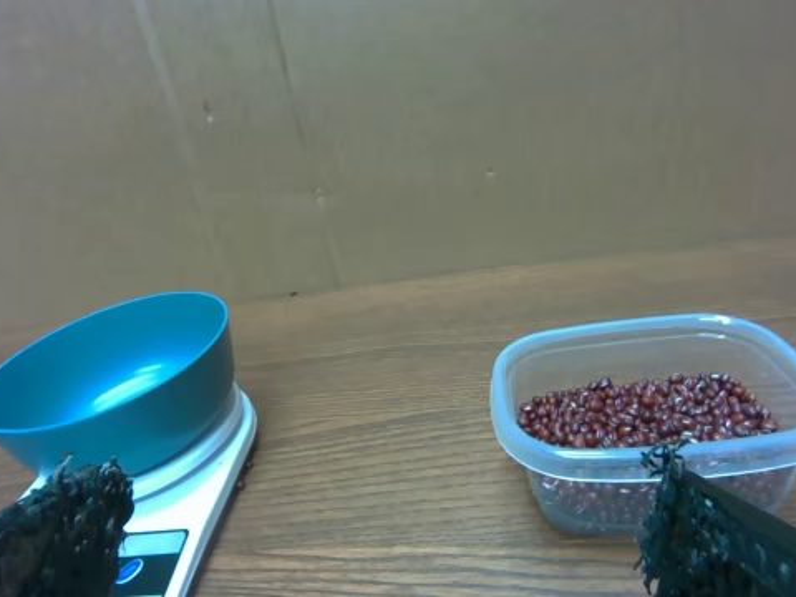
The left/right gap between the gripper fingers and the white scale at (184, 491) measures 13.6 centimeters to the left.
From the hand's current position, the blue bowl at (58, 392) is to the left.
To be level with the white scale at (184, 491), the gripper must still advance 18.7 centimeters.
In the pointing direction, the distance still to close between the jaws and the blue bowl at (58, 392) is 26.3 centimeters.
